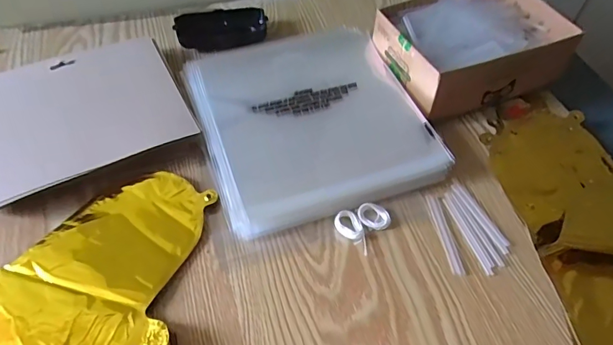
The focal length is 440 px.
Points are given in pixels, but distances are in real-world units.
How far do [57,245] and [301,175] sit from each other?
22.3 centimetres

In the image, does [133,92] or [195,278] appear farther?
[133,92]

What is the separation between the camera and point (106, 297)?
350 mm

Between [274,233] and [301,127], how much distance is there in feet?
0.38

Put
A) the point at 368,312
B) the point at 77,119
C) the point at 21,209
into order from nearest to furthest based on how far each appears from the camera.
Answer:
the point at 368,312 → the point at 21,209 → the point at 77,119

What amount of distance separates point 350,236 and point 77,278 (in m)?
0.23

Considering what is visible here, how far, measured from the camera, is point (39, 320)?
1.105 ft

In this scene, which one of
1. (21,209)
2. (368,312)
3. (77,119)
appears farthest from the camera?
(77,119)

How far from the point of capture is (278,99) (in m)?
0.46

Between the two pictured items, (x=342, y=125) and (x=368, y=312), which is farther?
(x=342, y=125)

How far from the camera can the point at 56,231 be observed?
0.39 m

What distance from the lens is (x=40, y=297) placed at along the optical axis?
35.0 cm

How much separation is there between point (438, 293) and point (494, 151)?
0.18 m

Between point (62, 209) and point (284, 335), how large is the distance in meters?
0.24

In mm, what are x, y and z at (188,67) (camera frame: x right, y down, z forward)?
(-133, -118, 493)

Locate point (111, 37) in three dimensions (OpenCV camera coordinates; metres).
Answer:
(-0.251, -0.173, 0.565)

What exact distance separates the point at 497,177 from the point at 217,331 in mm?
302

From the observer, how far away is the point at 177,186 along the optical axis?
1.349 feet

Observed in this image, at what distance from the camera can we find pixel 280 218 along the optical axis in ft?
1.32

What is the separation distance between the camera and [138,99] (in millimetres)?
467

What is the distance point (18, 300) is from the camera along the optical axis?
0.35 metres

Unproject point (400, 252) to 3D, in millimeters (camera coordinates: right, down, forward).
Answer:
(83, 70, 386)

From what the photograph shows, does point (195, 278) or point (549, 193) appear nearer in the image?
point (195, 278)
